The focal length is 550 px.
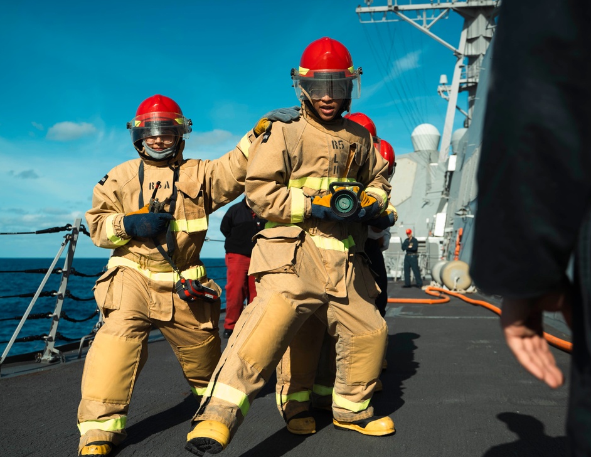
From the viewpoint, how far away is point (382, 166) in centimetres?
341

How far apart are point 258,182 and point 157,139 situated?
91 centimetres

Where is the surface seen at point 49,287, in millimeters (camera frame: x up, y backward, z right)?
(-6092, -56590, -25315)

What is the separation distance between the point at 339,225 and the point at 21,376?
3.31 metres

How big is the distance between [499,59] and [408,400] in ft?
10.2

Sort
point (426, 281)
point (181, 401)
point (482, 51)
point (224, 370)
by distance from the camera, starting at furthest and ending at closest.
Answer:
point (482, 51)
point (426, 281)
point (181, 401)
point (224, 370)

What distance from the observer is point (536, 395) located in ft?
12.7

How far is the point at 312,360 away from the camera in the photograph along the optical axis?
341 centimetres

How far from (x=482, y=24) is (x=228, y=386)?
2865cm

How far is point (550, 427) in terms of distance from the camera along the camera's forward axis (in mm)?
3144

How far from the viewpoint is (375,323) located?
305cm

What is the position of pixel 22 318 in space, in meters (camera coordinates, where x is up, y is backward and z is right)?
(-0.83, -5.10, -2.53)

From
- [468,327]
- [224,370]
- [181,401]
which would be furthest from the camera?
[468,327]

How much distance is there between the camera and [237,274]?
667cm

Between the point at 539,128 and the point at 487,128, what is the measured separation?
0.41 ft

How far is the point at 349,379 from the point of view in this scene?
307 cm

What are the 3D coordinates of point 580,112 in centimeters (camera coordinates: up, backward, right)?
(23, -109, 56)

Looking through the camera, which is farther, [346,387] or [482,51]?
[482,51]

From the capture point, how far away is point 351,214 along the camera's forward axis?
284 centimetres

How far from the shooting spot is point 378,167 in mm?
3395

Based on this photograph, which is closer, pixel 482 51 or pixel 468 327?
pixel 468 327

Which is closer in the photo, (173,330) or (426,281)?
(173,330)

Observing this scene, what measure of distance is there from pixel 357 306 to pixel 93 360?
4.79ft
